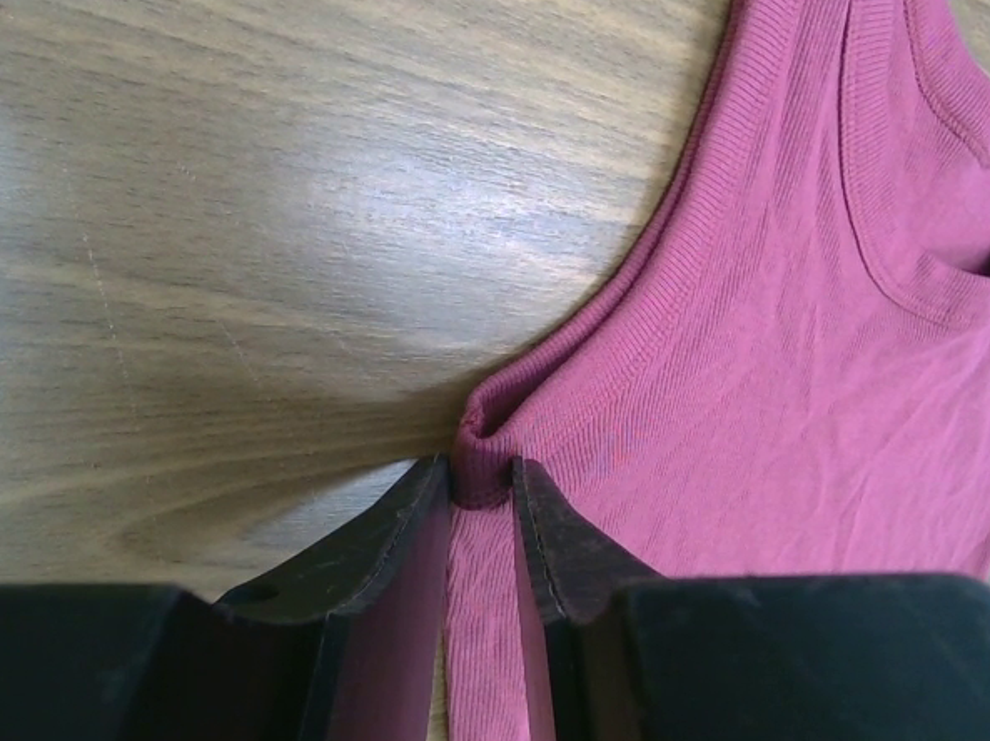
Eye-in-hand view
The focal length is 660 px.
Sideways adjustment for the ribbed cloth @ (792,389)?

Right 4.1 inches

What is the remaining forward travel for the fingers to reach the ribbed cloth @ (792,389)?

2.3 inches

